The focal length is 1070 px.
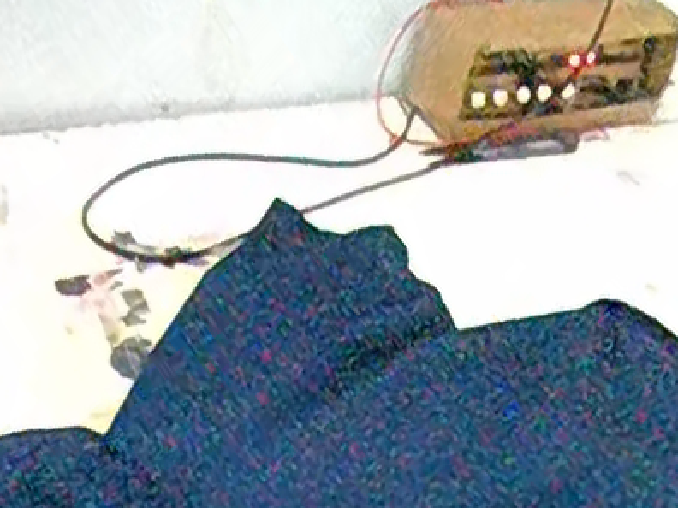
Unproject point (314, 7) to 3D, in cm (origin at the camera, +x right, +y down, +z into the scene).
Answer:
(-1.8, -17.6, 77.0)

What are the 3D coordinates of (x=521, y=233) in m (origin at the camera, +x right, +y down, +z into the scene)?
(0.112, -0.013, 0.671)

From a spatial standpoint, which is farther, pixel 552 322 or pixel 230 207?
pixel 230 207

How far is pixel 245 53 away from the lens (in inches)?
30.28

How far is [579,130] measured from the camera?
0.774 metres

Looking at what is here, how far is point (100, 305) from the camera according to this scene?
57.5 cm

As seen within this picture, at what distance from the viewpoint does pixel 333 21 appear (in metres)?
0.783

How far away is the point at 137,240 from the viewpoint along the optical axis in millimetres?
621

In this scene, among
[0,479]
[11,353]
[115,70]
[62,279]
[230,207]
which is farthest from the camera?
[115,70]

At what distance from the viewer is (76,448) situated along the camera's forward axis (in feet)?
1.512

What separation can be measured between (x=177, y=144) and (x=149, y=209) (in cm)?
7.0

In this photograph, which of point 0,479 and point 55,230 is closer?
point 0,479

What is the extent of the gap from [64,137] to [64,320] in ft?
0.590

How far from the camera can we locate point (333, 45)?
795 mm

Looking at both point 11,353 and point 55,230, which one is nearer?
point 11,353

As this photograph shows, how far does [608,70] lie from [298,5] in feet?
0.735

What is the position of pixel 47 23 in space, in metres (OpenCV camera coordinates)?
(-0.182, -0.144, 0.663)

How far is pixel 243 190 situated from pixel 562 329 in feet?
0.728

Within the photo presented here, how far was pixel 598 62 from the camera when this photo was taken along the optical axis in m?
0.771

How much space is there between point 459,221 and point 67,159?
251 millimetres

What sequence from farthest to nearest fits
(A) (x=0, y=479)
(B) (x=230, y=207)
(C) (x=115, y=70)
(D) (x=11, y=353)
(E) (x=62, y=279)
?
(C) (x=115, y=70)
(B) (x=230, y=207)
(E) (x=62, y=279)
(D) (x=11, y=353)
(A) (x=0, y=479)

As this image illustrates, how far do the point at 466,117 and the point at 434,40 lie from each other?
62mm

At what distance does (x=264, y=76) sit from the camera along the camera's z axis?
0.791 m
